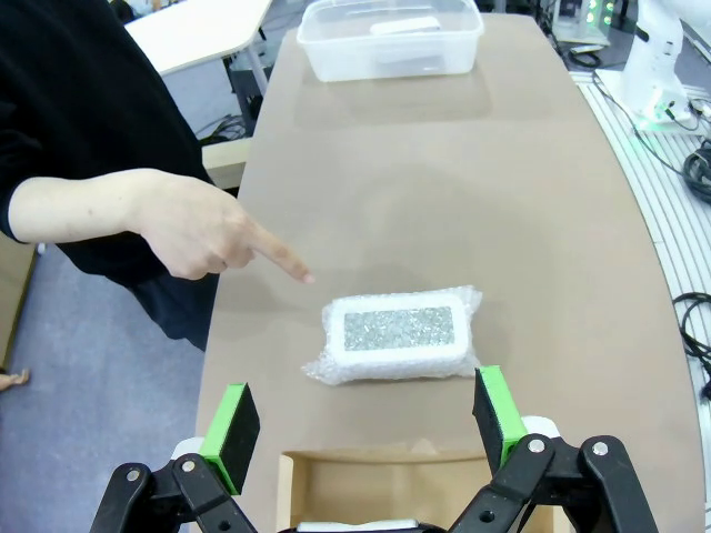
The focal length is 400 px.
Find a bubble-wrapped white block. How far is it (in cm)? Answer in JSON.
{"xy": [411, 335], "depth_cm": 39.0}
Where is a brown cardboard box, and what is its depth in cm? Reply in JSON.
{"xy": [16, 255], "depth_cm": 172.1}
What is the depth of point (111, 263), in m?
0.579
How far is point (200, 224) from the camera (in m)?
0.320
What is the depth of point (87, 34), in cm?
38.3
